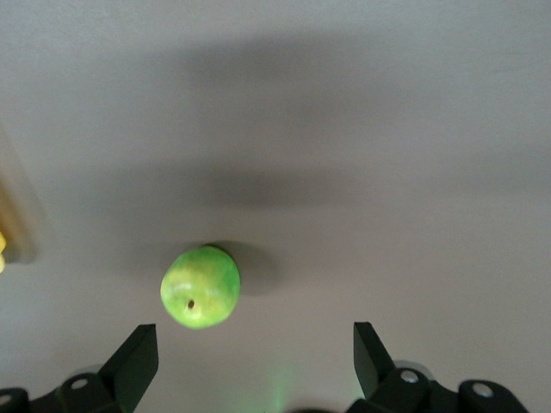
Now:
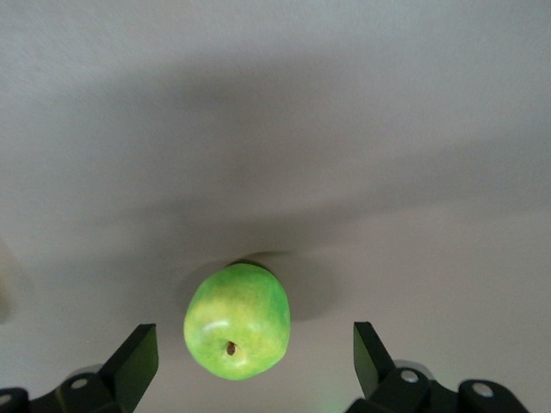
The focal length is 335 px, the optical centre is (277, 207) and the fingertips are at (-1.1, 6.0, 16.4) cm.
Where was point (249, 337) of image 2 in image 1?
[203, 298]
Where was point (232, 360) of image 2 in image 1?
[191, 312]
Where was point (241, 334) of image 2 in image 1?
[198, 295]
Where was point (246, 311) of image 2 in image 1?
[203, 280]
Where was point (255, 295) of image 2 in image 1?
[212, 270]
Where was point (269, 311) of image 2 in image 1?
[220, 282]
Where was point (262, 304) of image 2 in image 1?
[216, 277]
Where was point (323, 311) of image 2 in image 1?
[271, 290]
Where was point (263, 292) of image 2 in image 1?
[219, 269]
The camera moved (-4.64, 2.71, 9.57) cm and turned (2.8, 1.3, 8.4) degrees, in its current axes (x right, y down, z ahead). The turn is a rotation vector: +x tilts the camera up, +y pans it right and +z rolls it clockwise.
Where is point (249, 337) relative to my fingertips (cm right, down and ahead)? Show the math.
Match in image 1: (203, 298)
Lens distortion: small
Without the rotation = (203, 298) rotated by (-2.8, -1.3, -8.4) degrees = (209, 327)
Parallax in x = 209 − 249 = -40 px
Pixels from centre = 209 − 277 = -68 px
Depth = (focal length × move right − pixels from centre × move ahead) / parallax = (335 × (-4.64) − (-68) × 9.57) / (-40) = (-1554.4 − (-650.76)) / (-40) = -903.64 / (-40) = 22.6 cm
Right of the camera = (x − centre x) × depth / focal length = (249 − 277) × 22.6 / 335 = -1.9 cm
Down from the camera = (y − centre y) × depth / focal length = (337 − 207) × 22.6 / 335 = 8.8 cm
Offset = (right, down, depth) − fingertips = (-1.9, 8.8, 22.6) − (-1.1, 6.0, 16.4) = (-0.8, 2.8, 6.2) cm
Would closing now pinch that exact spot? no
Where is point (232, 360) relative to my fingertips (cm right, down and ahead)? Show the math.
Match in image 1: (191, 312)
Lens distortion: small
Without the rotation = (191, 312) rotated by (-2.8, -1.3, -8.4) degrees = (199, 343)
Parallax in x = 199 − 232 = -33 px
Pixels from centre = 199 − 277 = -78 px
Depth = (focal length × move right − pixels from centre × move ahead) / parallax = (335 × (-4.64) − (-78) × 9.57) / (-33) = (-1554.4 − (-746.46)) / (-33) = -807.94 / (-33) = 24.5 cm
Right of the camera = (x − centre x) × depth / focal length = (232 − 277) × 24.5 / 335 = -3.3 cm
Down from the camera = (y − centre y) × depth / focal length = (360 − 207) × 24.5 / 335 = 11.2 cm
Offset = (right, down, depth) − fingertips = (-3.3, 11.2, 24.5) − (-1.1, 6.0, 16.4) = (-2.2, 5.2, 8.1) cm
Would closing now pinch that exact spot? no
